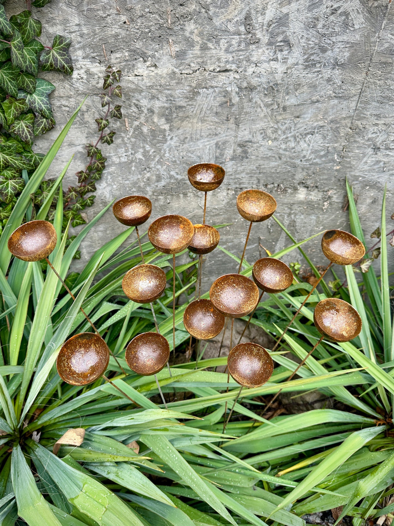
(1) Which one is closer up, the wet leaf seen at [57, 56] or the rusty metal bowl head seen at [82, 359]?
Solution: The rusty metal bowl head.
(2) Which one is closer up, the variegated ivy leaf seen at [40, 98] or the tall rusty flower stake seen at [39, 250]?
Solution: The tall rusty flower stake.
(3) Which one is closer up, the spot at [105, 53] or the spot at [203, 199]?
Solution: The spot at [105, 53].
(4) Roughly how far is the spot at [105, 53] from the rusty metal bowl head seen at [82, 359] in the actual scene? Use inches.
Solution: Approx. 23.5in.
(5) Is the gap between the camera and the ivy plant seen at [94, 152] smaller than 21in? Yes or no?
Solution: No.
